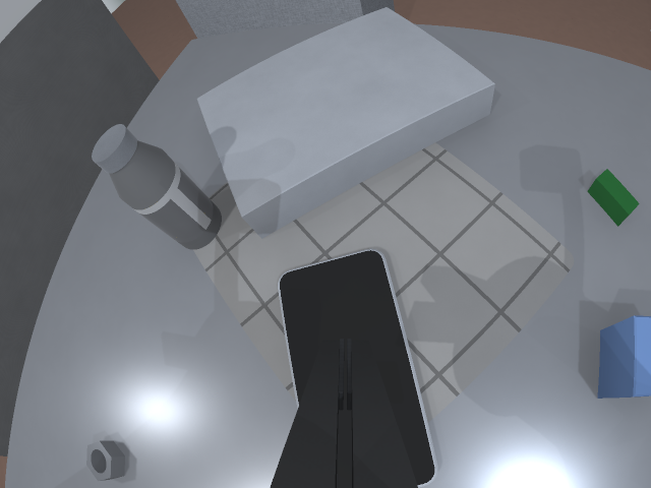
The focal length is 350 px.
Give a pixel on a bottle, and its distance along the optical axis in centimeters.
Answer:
(157, 188), 21.2 centimeters

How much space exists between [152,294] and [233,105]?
0.593 feet

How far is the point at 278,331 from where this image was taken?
0.778 feet

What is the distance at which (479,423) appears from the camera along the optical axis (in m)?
0.181

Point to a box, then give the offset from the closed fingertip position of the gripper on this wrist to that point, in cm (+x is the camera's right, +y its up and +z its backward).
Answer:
(337,114), offset (0.1, 13.8, -12.6)

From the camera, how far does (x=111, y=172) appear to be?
0.628ft

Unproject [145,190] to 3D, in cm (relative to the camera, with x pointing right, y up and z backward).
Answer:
(-11.7, 3.5, -20.7)

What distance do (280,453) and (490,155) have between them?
270mm

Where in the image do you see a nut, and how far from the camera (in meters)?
(100, 464), 0.215 meters

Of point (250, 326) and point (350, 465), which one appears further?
point (250, 326)

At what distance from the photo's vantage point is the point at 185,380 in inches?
9.37

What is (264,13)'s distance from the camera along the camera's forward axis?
3.883ft

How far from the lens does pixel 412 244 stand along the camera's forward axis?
0.240 meters

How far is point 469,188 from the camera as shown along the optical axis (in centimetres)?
24.6

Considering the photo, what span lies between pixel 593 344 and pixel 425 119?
0.653ft

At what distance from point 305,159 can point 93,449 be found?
294 mm

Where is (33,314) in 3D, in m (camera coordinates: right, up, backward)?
(-0.466, -0.111, -0.415)

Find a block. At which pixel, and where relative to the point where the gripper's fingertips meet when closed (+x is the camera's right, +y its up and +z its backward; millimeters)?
(644,357), offset (167, -24, 0)

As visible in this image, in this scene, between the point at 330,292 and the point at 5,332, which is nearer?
the point at 330,292

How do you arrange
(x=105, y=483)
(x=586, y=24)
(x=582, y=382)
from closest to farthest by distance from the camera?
(x=582, y=382), (x=105, y=483), (x=586, y=24)

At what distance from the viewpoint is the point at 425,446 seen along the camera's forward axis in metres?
0.177
